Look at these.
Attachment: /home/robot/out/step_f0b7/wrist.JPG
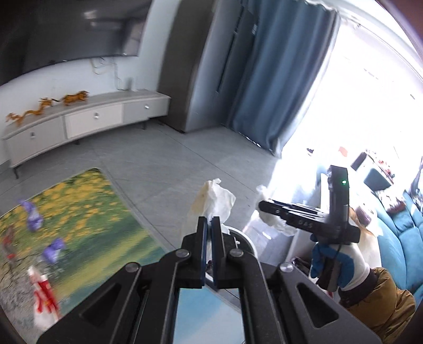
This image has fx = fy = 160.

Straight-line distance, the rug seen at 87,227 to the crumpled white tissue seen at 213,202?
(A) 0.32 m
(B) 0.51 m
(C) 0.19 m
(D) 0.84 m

A

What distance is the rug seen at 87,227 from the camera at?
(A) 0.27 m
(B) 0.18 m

A

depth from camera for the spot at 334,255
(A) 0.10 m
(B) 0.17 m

B

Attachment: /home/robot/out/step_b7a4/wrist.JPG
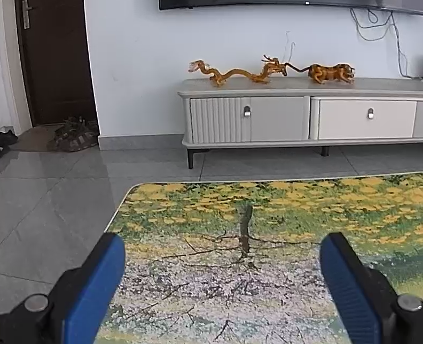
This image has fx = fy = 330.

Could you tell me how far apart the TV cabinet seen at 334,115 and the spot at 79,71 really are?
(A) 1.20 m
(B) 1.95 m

B

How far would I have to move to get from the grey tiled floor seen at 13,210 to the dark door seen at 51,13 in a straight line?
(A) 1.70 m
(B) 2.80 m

A

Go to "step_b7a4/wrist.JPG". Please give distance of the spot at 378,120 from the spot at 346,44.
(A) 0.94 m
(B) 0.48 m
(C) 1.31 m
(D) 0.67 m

B

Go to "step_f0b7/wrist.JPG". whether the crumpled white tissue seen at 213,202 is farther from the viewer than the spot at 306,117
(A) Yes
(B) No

B

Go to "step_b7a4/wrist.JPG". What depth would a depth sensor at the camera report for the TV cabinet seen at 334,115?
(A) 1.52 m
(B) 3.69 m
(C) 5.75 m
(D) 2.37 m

A

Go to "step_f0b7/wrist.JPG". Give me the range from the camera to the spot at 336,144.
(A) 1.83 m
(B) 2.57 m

A

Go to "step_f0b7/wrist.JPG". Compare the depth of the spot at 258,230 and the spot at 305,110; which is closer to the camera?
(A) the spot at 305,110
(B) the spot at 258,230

B

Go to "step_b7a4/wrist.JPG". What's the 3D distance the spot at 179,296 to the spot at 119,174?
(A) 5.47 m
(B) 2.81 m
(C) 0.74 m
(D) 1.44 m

D

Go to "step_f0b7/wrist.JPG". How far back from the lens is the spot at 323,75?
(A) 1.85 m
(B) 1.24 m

B

